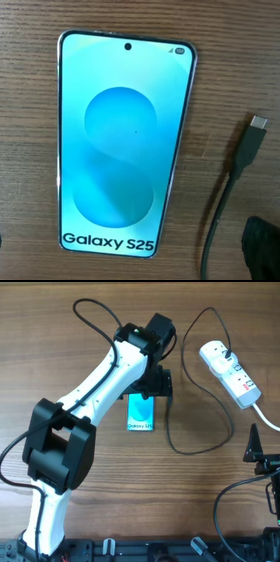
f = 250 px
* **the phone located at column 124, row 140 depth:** 14cm
